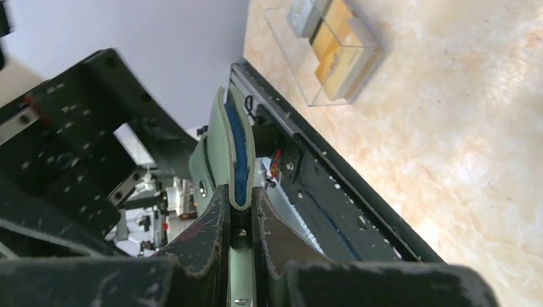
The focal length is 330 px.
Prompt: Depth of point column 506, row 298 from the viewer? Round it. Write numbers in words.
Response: Twenty-eight centimetres

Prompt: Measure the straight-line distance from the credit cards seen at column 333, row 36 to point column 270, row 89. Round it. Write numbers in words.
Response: Twenty-eight centimetres

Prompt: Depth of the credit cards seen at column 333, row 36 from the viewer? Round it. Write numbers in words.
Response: Forty-one centimetres

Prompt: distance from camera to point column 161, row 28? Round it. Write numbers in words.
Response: Seventy-four centimetres

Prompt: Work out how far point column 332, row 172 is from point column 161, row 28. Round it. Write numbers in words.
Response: Fifty-two centimetres

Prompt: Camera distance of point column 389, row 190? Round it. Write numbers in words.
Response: Thirty-nine centimetres

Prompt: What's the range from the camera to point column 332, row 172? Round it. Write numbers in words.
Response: Fifty centimetres

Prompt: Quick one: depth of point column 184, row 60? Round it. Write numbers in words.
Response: Eighty centimetres

